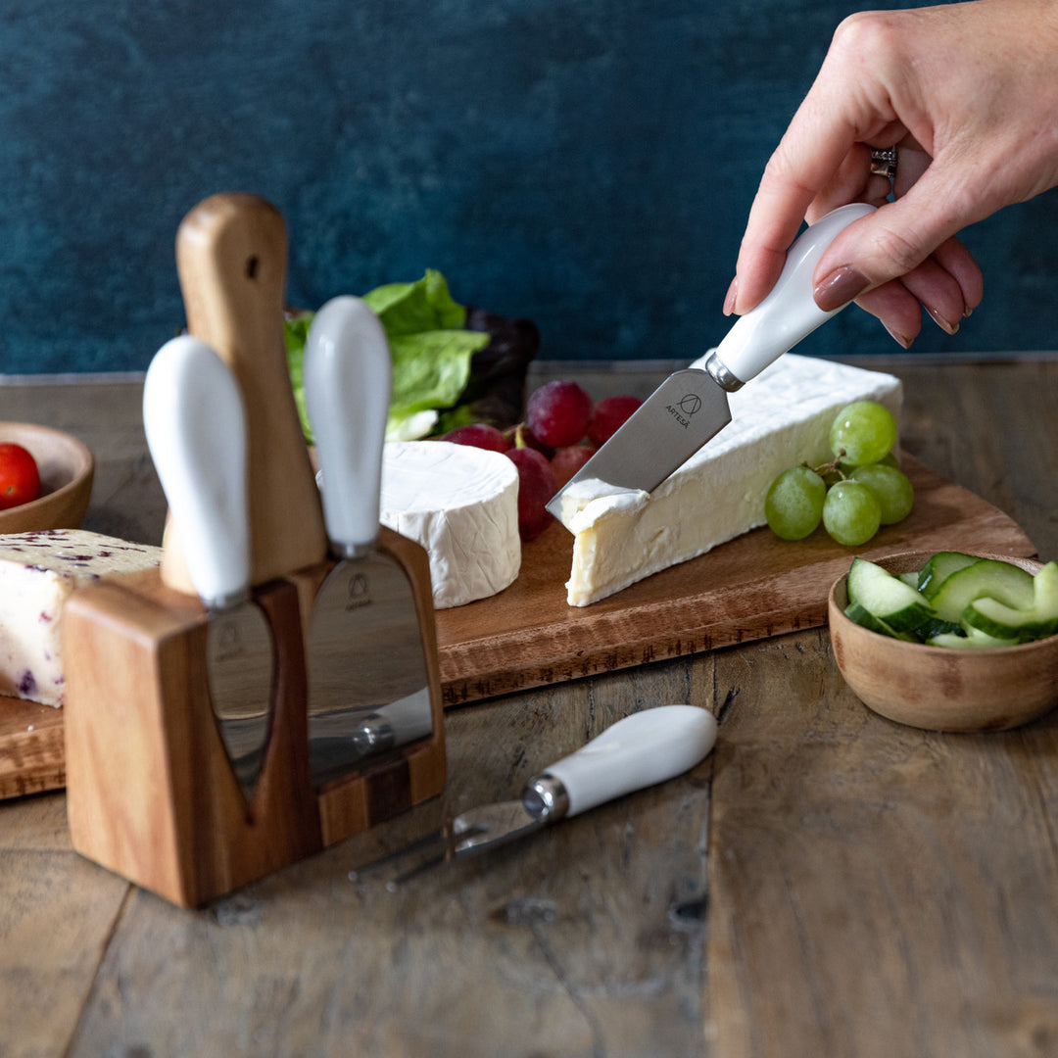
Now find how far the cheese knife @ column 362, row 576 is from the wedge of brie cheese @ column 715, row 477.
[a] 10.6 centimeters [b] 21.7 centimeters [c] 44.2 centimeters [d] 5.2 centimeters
[b]
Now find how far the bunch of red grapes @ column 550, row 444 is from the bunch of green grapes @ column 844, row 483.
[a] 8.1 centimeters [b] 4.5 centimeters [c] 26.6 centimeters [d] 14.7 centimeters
[d]
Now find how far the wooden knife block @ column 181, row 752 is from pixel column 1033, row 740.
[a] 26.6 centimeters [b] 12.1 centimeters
[a]
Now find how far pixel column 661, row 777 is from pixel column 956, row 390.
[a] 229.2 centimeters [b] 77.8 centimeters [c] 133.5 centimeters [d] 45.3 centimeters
[d]
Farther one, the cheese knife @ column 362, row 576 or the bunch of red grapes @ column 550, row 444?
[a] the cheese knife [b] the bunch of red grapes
[b]
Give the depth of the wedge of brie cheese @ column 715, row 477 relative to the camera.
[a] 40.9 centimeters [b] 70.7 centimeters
[b]
